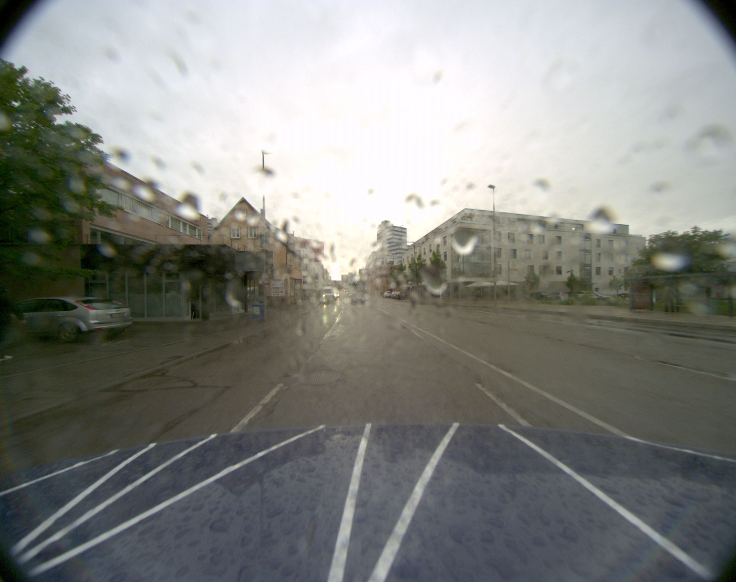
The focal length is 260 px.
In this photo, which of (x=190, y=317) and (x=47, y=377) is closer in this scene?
(x=47, y=377)

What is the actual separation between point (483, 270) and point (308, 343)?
46643 mm

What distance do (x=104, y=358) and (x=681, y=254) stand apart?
104ft

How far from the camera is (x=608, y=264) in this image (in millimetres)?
56564

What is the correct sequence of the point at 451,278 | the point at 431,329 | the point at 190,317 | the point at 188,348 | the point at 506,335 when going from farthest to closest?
the point at 451,278 → the point at 190,317 → the point at 431,329 → the point at 506,335 → the point at 188,348

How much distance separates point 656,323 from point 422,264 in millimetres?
44616

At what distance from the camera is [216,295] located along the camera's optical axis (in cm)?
1864

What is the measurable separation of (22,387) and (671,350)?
14556mm

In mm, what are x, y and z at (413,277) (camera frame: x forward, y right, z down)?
(56467, 9702, -3637)

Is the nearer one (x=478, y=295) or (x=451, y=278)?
(x=478, y=295)

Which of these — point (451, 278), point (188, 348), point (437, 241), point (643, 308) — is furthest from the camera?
point (437, 241)

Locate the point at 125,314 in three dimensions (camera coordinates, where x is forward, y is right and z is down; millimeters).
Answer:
(9696, -9137, 764)

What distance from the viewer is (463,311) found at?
2086 cm

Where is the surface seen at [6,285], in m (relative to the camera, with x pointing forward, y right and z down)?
(13.73, -19.26, -0.44)

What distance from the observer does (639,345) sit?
7.33 metres

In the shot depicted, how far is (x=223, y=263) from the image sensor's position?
51.2ft

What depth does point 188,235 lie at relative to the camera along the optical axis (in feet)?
77.5

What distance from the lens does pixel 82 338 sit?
27.8ft

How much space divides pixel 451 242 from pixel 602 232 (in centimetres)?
3838

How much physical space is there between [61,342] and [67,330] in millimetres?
467

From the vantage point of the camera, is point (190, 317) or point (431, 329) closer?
point (431, 329)

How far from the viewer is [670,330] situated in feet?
32.6

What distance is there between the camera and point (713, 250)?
57.1ft
